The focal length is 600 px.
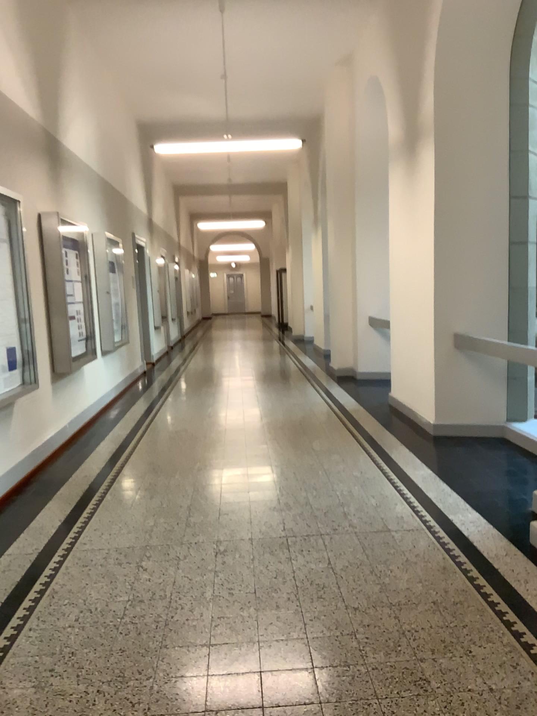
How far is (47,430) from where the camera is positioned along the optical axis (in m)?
4.93

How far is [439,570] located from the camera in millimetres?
2959

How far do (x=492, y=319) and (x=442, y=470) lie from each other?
1298 mm

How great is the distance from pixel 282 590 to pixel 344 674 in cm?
66

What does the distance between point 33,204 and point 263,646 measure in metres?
3.76

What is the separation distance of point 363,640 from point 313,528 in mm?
1133

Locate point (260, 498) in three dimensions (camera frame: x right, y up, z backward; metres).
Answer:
(-0.06, -0.96, -4.07)

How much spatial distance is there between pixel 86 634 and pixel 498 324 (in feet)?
12.2

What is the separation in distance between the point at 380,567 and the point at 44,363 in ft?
10.5

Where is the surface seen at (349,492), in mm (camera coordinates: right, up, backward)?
(547, -933, -4098)

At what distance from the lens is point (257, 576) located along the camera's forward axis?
9.78 feet

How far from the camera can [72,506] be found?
13.3ft

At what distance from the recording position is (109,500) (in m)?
4.14

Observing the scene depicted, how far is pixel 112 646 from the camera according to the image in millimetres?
2449

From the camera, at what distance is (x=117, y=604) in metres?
2.77

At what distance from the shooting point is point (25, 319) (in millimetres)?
4598

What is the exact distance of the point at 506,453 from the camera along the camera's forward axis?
4.73 meters

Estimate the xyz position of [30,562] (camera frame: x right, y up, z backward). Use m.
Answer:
(-1.28, -1.11, -3.22)
